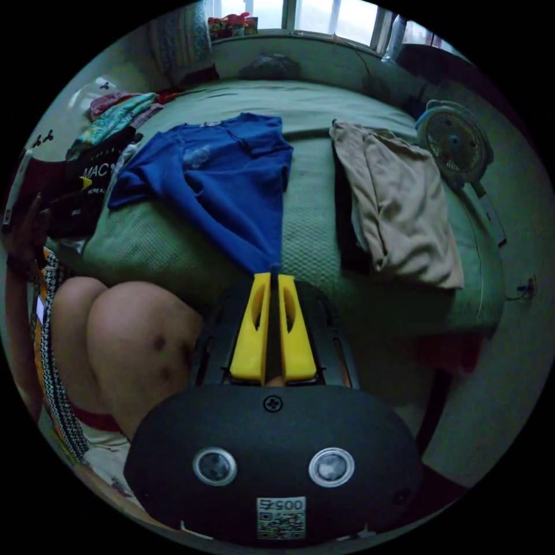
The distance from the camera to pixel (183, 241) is 255 millimeters.
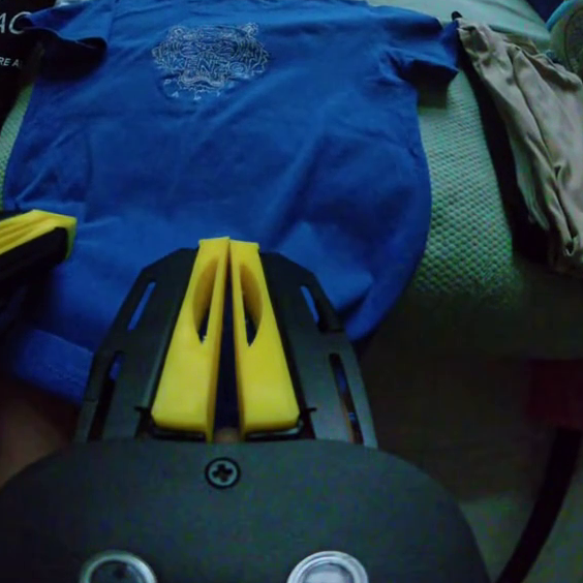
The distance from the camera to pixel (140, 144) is 246 millimeters.
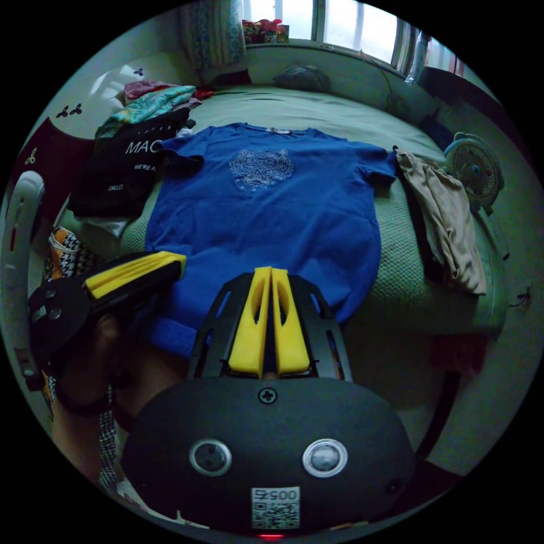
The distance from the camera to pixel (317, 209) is 279 millimeters.
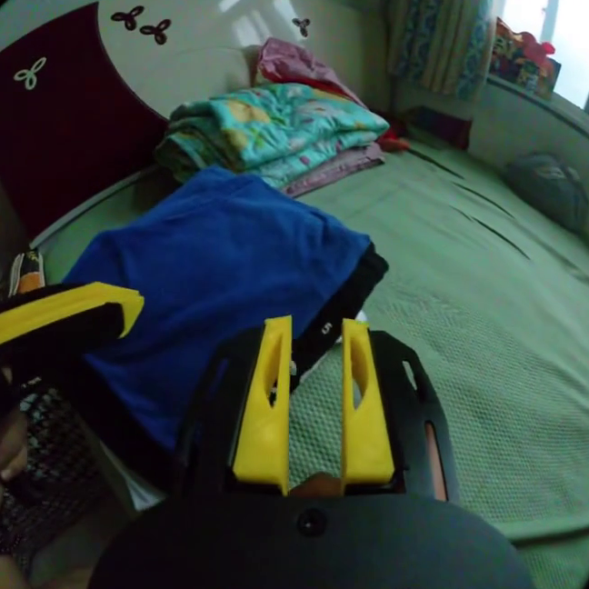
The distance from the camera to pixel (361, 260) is 306 millimeters.
